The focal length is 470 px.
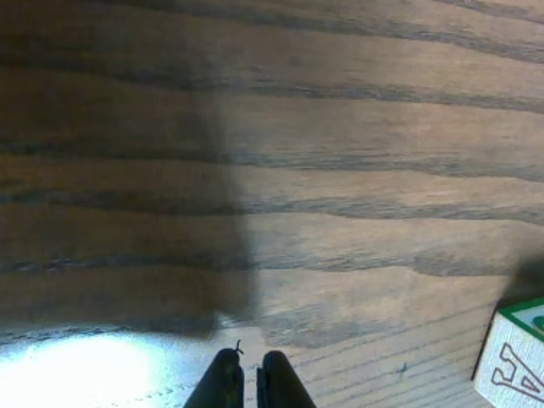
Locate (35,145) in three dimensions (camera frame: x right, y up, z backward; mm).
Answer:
(-37, 9, -71)

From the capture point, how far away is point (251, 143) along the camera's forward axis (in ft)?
0.29

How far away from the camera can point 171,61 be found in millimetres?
76

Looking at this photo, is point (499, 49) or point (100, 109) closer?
point (100, 109)

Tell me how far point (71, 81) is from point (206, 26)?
0.02 m

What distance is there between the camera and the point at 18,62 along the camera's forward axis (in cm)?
6.6

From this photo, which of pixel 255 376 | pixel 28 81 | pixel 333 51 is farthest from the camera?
pixel 255 376

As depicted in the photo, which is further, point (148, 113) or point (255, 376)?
point (255, 376)

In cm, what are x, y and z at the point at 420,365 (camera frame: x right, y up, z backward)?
(4.4, -4.9, -14.3)

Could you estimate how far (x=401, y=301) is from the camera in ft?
0.42

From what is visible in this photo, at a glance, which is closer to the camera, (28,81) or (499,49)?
(28,81)

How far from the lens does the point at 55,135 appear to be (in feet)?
0.24

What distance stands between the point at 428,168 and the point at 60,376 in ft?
0.30

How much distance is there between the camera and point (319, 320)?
11.5cm

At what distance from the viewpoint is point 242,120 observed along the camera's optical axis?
8.6cm

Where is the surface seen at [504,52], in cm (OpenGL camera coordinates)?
(5.3, 3.5, -10.9)

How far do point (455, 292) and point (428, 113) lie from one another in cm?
5.7

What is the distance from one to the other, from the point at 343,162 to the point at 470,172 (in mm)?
40

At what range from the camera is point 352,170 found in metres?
0.10

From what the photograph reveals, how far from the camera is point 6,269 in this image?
7.6cm

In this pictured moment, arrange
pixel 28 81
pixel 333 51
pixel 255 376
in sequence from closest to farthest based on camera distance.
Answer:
pixel 28 81
pixel 333 51
pixel 255 376

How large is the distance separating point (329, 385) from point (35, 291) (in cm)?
8.1

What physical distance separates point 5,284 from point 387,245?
0.08 metres
